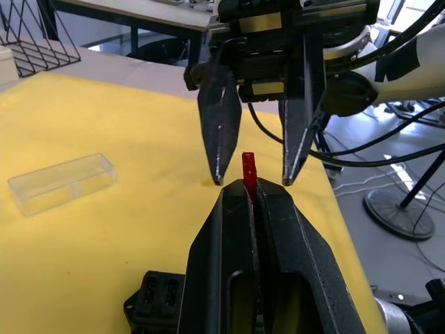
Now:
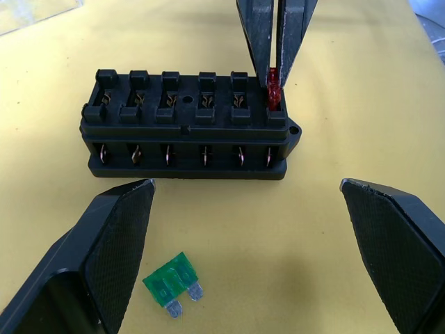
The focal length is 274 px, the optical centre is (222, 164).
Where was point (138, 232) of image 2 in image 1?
on the gripper
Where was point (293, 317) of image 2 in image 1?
out of view
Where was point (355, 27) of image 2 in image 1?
hidden
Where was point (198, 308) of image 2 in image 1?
out of view
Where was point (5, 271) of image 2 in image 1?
out of view
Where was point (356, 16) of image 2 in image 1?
[303, 210]
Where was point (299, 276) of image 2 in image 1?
out of view
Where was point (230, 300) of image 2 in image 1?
out of view
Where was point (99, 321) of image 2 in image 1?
on the gripper
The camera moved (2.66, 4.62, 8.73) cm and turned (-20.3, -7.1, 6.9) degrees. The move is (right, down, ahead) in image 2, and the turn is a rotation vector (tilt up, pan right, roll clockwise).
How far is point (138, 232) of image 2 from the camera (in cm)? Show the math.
In image 1: it moves with the camera, so can't triangulate
Estimated depth ≈ 8.5 cm
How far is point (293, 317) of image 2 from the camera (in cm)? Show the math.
In image 1: out of view, so can't triangulate
Estimated depth ≈ 10.1 cm
